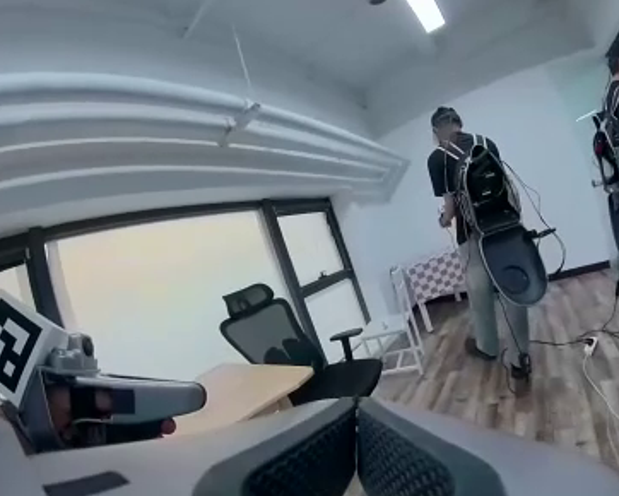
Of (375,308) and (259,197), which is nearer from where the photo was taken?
(259,197)

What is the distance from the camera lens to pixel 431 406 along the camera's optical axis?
131.8 cm

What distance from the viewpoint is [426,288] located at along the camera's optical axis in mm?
2431

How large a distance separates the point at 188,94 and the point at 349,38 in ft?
7.547

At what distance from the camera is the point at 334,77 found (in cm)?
312.0

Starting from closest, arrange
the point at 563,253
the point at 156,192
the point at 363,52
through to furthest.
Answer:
the point at 156,192
the point at 563,253
the point at 363,52

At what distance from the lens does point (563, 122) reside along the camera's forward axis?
1853 millimetres

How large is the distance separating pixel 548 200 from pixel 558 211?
16.5cm

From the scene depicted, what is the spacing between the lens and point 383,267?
9.711 feet

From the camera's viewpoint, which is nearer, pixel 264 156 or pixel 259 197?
pixel 264 156

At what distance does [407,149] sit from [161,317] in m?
3.240

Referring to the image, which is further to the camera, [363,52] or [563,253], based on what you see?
[363,52]

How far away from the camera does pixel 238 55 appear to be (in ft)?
6.848

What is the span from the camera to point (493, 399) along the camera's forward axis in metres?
1.101

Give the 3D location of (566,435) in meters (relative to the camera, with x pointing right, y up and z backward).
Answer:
(1.106, -0.820, -0.610)

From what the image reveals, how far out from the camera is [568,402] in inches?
29.91

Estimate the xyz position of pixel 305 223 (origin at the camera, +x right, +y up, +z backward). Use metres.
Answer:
(-0.046, 0.253, -2.659)

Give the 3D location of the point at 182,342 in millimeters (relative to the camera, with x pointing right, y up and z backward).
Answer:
(-840, -588, -1572)

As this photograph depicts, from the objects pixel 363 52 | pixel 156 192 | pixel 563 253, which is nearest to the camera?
pixel 156 192

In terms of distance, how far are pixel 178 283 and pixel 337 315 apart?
61.11 inches

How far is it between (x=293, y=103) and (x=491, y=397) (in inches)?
115.68

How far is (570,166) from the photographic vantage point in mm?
1878

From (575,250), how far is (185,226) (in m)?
3.786
